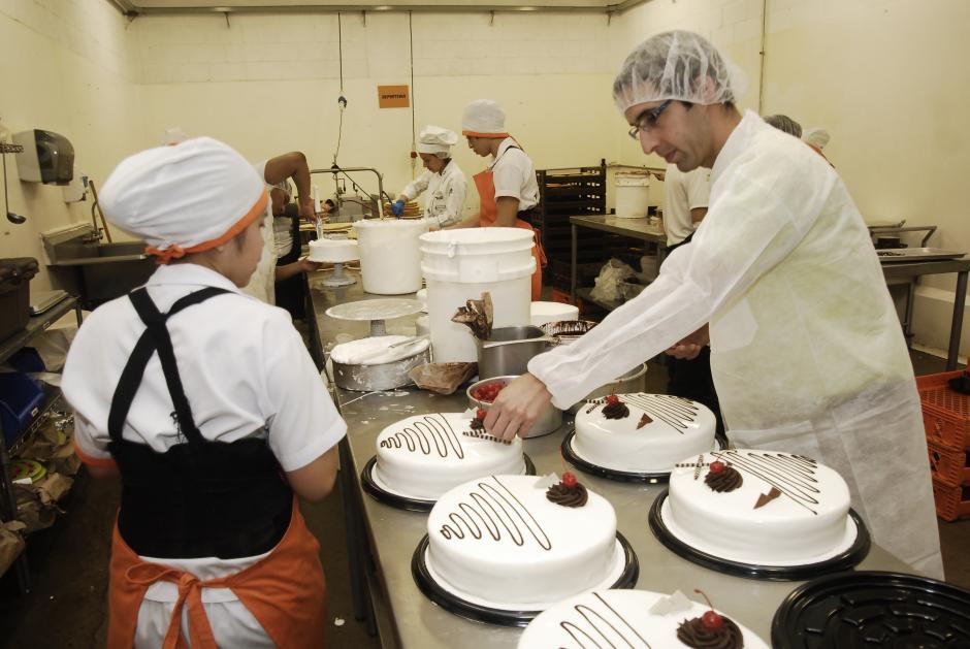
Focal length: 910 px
the round cake tray @ <502, 610> distance to camera: 4.1 ft
the white chef hat @ <183, 197> distance to camera: 4.6 ft
pixel <279, 328> distance to camera: 4.6 ft
